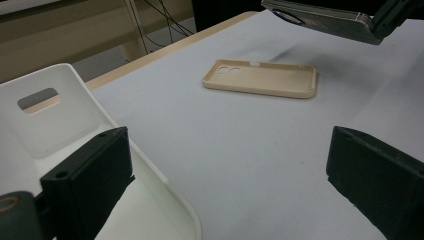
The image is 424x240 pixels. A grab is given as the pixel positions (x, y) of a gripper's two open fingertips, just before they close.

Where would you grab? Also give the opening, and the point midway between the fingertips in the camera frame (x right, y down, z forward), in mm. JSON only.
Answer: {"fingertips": [[248, 71], [257, 59]], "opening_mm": 47, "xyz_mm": [72, -97, 382]}

